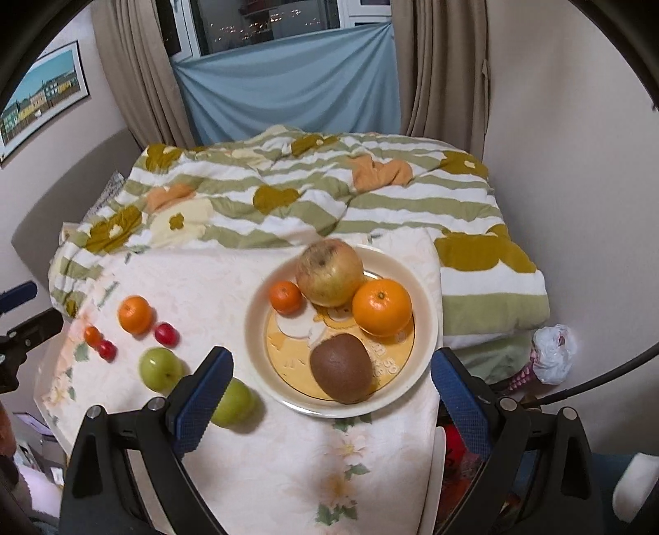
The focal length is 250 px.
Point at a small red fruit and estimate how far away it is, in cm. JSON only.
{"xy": [165, 333], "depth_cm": 26.7}
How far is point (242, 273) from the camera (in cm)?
34.1
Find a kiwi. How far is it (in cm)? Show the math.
Position in the image: (342, 368)
Endpoints: (317, 382), (369, 357)
Size in pixels = sqrt((369 - 317)^2 + (382 - 357)^2) = 58 px
Physical size: about 4.9 cm
Depth = focal length * physical size / size in pixels = 250 * 4.9 / 58 = 21.1 cm
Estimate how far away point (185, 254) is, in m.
0.39
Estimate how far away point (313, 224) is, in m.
0.62
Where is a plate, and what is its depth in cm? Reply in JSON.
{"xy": [381, 264], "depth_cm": 29.3}
